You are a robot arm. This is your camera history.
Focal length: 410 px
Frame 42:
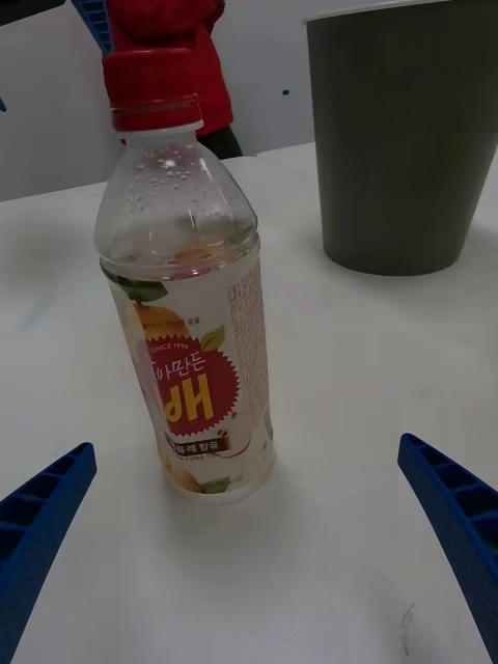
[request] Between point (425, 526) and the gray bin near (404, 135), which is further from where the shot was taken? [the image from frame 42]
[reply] The gray bin near (404, 135)
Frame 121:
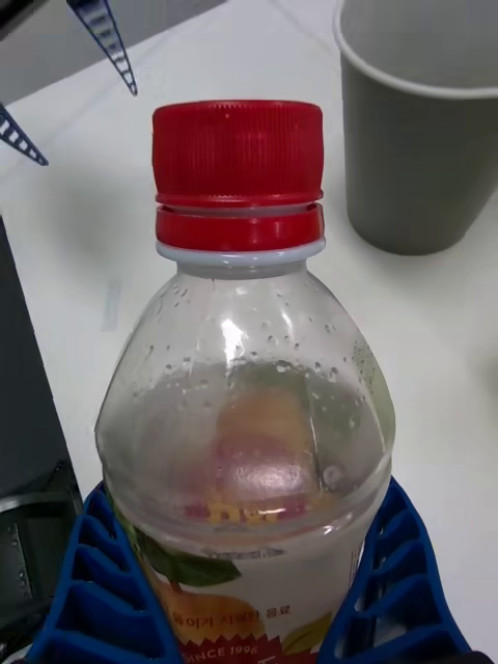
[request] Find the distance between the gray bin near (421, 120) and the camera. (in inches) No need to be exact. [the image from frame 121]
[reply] About 12 inches
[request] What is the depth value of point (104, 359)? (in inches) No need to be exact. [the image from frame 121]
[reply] About 19 inches
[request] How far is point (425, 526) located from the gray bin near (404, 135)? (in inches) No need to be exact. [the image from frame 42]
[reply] About 12 inches
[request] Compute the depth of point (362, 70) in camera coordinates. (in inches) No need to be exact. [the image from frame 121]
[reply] About 12 inches
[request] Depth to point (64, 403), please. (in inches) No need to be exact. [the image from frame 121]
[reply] About 18 inches
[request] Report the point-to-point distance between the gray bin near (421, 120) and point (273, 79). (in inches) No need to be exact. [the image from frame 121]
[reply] About 17 inches
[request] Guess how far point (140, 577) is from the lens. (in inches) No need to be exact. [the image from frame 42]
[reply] About 7 inches
